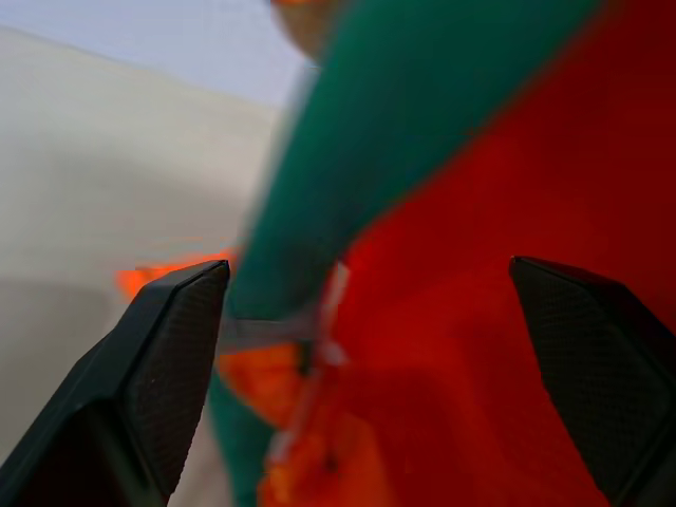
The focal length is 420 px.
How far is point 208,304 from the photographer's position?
0.288 feet

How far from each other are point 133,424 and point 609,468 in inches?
2.99

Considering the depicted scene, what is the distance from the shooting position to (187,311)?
3.01 inches

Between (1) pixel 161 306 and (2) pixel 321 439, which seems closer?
(1) pixel 161 306

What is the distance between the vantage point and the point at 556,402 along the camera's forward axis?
3.31 inches

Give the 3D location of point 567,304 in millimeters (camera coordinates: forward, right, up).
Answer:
(81, 46, -10)

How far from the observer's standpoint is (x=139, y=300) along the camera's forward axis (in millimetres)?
74

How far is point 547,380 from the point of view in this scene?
0.286ft

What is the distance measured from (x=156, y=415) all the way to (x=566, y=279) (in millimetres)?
78

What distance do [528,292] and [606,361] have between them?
28 mm

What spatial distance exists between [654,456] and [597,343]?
0.018 meters

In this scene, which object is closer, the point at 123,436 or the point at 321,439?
the point at 123,436

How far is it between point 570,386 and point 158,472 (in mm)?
75

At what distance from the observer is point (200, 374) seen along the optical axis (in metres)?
0.083

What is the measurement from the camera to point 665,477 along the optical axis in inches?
2.38

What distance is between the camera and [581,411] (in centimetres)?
7.6

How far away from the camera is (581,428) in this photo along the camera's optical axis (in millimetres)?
76

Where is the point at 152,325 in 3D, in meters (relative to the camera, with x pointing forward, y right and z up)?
(0.066, -0.029, -0.012)

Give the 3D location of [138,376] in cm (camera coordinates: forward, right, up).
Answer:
(6.0, -2.8, -1.8)
